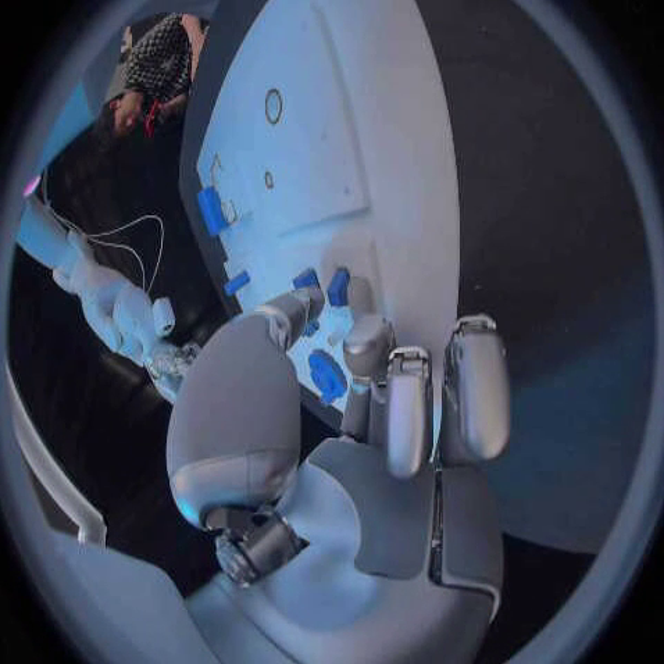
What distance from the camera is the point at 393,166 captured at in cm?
8.3

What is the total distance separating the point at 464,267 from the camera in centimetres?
8.6

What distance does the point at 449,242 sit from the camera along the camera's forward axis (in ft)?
0.276

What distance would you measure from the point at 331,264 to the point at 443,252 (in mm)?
82

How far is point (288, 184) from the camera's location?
12.7cm

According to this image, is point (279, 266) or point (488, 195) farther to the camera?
point (279, 266)

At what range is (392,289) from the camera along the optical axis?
0.121 m

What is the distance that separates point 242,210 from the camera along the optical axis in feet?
0.597

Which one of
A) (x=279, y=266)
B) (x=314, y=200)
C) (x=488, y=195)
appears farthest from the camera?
(x=279, y=266)

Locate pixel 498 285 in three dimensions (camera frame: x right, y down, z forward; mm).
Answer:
(91, -20, 78)

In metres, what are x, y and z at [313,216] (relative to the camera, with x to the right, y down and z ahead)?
(-0.014, -0.068, 0.127)

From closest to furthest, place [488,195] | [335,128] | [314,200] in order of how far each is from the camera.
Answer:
1. [488,195]
2. [335,128]
3. [314,200]

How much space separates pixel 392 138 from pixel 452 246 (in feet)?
0.182

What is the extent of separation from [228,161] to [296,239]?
0.116m

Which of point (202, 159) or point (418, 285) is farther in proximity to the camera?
point (202, 159)

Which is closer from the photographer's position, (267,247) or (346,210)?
(346,210)

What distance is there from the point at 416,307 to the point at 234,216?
201mm

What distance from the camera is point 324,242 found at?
0.454ft

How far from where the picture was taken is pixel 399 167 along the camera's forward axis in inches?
3.20

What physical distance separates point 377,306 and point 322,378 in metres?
0.131

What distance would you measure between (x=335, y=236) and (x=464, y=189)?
8.7cm

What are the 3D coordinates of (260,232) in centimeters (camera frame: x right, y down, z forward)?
(-8.0, -8.9, 19.3)

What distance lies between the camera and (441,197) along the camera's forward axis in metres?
0.076
